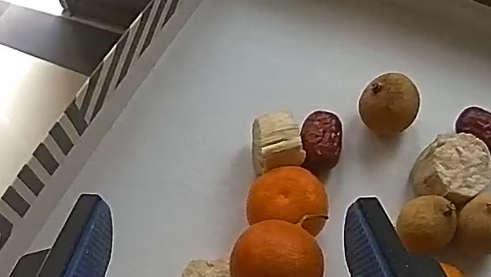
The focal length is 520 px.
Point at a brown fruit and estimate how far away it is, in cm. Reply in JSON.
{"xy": [390, 102], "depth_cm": 21.0}
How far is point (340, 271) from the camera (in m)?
0.19
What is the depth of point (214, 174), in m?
0.22
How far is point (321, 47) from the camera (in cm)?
25.6
